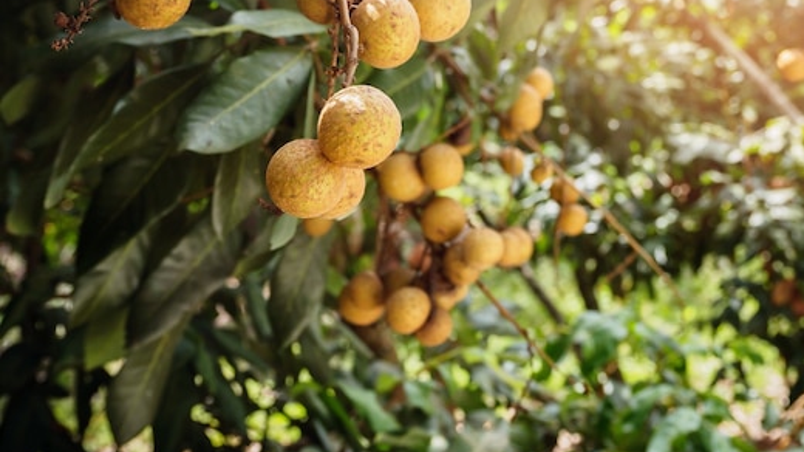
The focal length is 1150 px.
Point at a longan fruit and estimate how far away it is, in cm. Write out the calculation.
Position in the image: (303, 180)
Opposite edges: (275, 150), (331, 208)
Span in pixels = sqrt((331 - 275)^2 + (208 - 150)^2) = 81 px
Physical span ≈ 2.3 cm
Distance from the camera = focal length * physical span / span in pixels = 1150 * 2.3 / 81 = 32.7 cm
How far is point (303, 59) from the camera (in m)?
0.490
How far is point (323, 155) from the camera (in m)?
0.331
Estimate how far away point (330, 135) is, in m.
0.322
